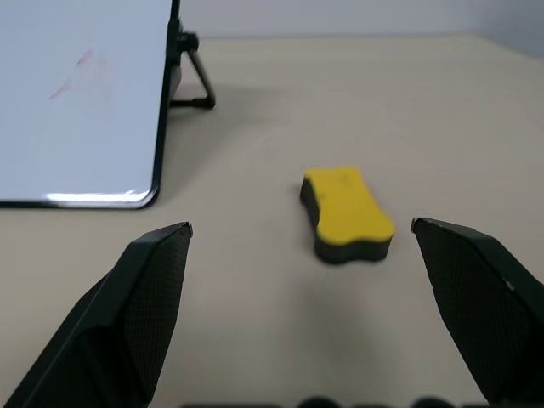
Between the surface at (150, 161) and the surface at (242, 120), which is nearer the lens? The surface at (150, 161).
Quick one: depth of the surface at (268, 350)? 5.7 in.
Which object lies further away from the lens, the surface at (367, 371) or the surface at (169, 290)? The surface at (367, 371).
